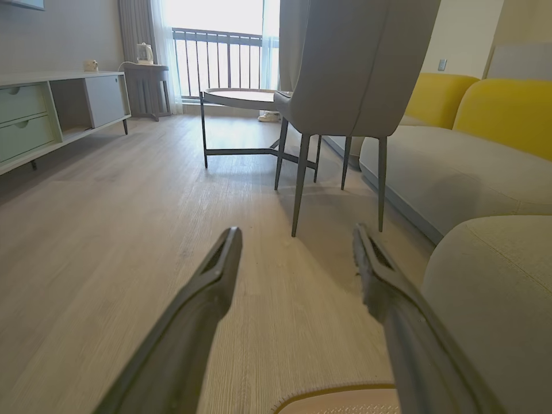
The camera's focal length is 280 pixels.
<question>0.4m: is the spot at pixel x=347, y=123 farther than that from the camera?</question>
<answer>yes</answer>
<question>Give the depth of the grey chair relative to the camera.</question>
<answer>In camera coordinates, the grey chair has a depth of 0.9m.</answer>
<question>Say the depth of the low cabinet.</question>
<answer>In camera coordinates, the low cabinet has a depth of 1.4m.</answer>
<question>Report the depth value at the spot at pixel x=19, y=88.</question>
<answer>The image puts the spot at pixel x=19, y=88 at a depth of 1.4m.</answer>
<question>Distance of the round table located at x=237, y=98 from camera < 0.83m?</question>
<answer>no</answer>
